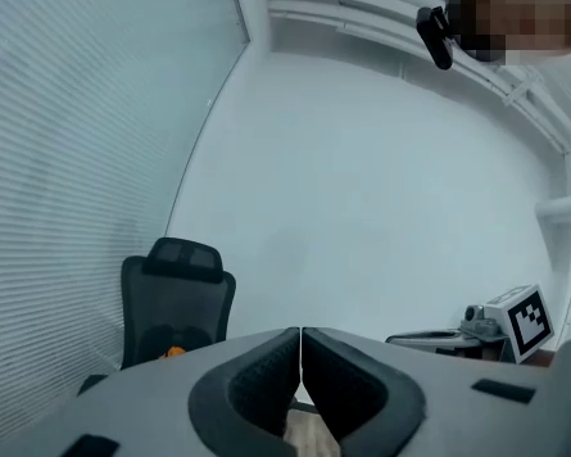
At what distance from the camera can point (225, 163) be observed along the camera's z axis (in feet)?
3.910

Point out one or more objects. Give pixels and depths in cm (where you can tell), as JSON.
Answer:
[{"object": "chair", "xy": [181, 290], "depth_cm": 81.4}, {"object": "bag", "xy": [173, 352]}]

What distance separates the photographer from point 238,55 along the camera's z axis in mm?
1057

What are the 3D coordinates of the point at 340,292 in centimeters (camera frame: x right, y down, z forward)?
(31.2, 36.3, 104.2)

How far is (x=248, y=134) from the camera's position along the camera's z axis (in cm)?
122.1

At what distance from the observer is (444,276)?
39.81 inches

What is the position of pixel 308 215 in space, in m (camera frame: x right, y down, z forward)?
(0.134, -0.079, 1.117)

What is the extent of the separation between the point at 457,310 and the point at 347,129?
57.28 inches

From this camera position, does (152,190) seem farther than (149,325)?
Yes

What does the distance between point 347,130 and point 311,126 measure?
24.4 cm

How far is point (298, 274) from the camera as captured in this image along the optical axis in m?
1.070

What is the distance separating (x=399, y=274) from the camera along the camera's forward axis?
40.80 inches

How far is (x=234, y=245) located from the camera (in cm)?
111.3

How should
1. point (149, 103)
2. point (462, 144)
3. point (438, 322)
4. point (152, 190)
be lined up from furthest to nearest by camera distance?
point (462, 144) → point (438, 322) → point (152, 190) → point (149, 103)

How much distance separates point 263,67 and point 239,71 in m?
0.342

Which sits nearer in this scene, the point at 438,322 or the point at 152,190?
the point at 152,190

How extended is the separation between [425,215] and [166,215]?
1557mm

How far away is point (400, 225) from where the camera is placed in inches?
42.43
